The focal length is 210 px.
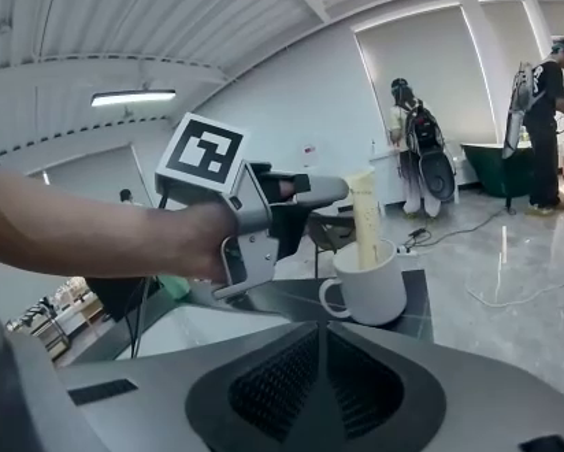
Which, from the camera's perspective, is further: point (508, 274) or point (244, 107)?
point (244, 107)

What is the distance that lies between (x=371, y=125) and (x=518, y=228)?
2142mm

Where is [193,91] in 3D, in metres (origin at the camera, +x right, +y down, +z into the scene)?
(-1.689, -2.378, 3.323)

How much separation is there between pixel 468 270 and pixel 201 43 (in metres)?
3.624

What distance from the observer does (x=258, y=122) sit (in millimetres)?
3224

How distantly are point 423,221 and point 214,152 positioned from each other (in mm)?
2232

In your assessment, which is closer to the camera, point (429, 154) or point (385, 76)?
point (429, 154)

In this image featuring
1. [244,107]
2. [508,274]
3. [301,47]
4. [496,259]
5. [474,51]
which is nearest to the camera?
[508,274]

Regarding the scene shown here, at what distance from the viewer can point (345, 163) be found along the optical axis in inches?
111.44

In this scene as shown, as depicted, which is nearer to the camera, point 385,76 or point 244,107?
point 385,76

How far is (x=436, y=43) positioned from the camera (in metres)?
1.603

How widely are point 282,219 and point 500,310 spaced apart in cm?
128.0

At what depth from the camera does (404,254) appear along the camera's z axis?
1.473 metres

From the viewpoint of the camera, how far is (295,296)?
0.390 meters

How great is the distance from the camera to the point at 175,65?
227.8cm

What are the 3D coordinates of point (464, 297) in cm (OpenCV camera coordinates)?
(102.9, 43.9, 86.9)

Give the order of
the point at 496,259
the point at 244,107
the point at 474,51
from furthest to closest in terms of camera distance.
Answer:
the point at 244,107 → the point at 474,51 → the point at 496,259

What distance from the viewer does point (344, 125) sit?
2.620m

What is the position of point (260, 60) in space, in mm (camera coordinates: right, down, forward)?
(-422, -2431, 2626)

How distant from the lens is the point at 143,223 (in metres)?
0.168

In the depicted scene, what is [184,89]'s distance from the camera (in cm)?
313.7

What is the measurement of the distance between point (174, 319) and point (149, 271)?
414 mm

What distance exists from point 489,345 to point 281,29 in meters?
3.813
